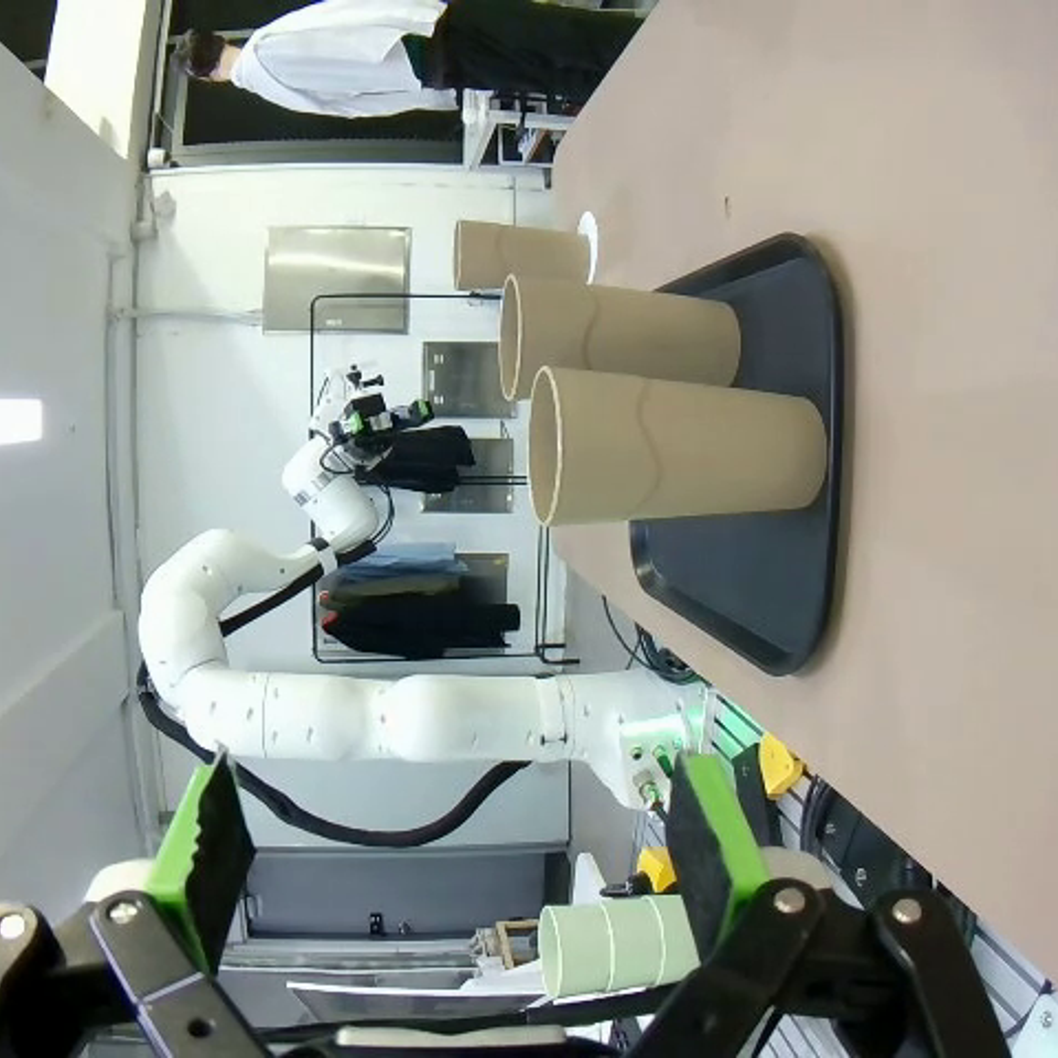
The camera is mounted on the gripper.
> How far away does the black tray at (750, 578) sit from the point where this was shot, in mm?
507 mm
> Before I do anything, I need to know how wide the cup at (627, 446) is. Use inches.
2.8 in
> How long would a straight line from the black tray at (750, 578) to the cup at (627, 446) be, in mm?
178 mm
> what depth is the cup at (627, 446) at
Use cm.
38.9 cm
